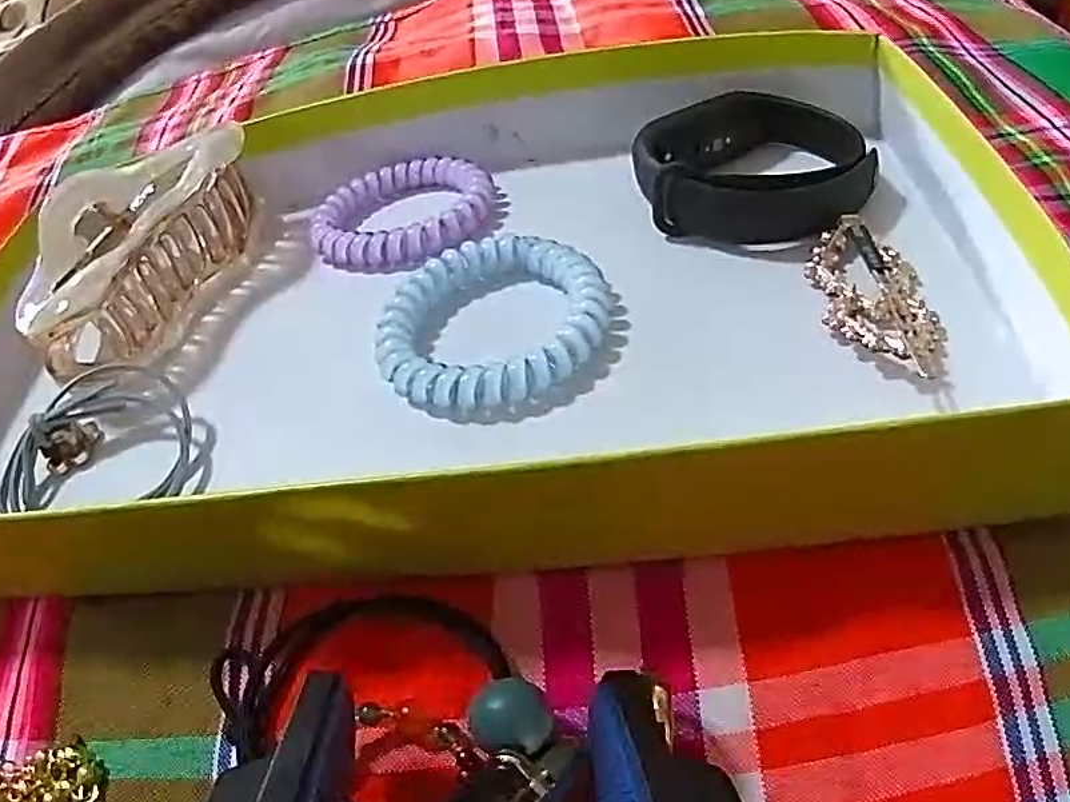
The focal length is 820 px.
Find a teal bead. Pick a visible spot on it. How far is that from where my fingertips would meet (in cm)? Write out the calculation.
Where the fingertips would meet: pixel (470, 718), depth ≈ 12.9 cm
Teal bead: pixel (510, 718), depth ≈ 12.1 cm
Ahead = object depth − fingertip depth = 12.1 − 12.9 = -0.8 cm
Right of the fingertips ≈ 0.6 cm
Down from the fingertips ≈ -0.2 cm
Total distance = √(ahead² + right² + down²) = √((-0.8)² + 0.6² + (-0.2)²) = 1.0 cm
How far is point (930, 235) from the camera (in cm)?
17.6
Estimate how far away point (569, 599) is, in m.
0.143
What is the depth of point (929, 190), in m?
0.179
